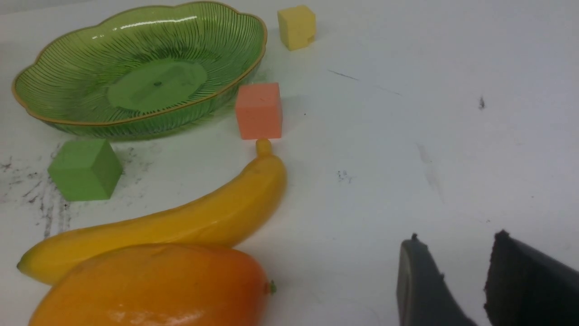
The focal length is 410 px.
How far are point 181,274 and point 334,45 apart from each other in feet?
1.192

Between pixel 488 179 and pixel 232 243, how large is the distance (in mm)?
195

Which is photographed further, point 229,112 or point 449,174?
point 229,112

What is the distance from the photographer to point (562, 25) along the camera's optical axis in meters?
0.485

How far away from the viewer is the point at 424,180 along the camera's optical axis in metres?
0.313

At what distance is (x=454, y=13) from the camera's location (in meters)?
0.528

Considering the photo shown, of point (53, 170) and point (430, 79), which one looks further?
point (430, 79)

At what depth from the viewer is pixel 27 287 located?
267 millimetres

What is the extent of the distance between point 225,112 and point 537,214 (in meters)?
0.276

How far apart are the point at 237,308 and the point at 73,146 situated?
20.8 centimetres

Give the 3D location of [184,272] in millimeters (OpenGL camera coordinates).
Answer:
(-55, -49, -199)

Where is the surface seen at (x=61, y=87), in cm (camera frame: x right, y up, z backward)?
(-24.8, 8.7, -43.2)

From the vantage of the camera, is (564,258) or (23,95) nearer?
(564,258)

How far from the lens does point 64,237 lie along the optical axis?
258 millimetres

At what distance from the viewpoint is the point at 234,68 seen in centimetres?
44.6

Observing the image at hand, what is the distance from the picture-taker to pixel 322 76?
0.436m

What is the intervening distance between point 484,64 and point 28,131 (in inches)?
18.30

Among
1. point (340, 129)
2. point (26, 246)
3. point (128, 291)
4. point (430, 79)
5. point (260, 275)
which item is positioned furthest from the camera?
point (430, 79)

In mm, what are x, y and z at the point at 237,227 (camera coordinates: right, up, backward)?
(-39, -36, -262)

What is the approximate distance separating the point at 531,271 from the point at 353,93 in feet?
1.066

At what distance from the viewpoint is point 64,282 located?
0.687 ft

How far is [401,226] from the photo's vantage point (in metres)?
0.283

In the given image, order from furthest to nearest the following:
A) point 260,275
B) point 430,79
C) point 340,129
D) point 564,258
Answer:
point 430,79, point 340,129, point 564,258, point 260,275
